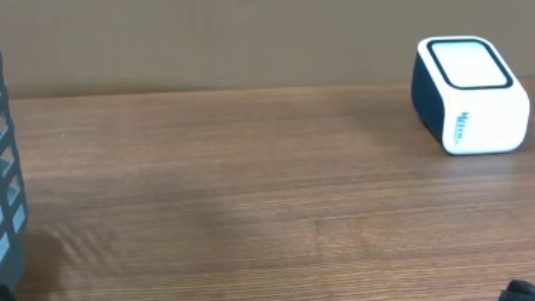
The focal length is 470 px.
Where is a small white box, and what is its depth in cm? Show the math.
Pixel: (470, 100)
Opposite edges: (411, 94), (527, 94)
Size in the image = 527 − 411 = 116 px
True size ≈ 12.0 cm
Distance from the camera = focal length × true size ÷ size in the image = 470 × 12.0 ÷ 116 = 48.6 cm
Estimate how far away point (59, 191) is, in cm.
42.7
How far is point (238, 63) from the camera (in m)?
0.618
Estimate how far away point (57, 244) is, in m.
0.365
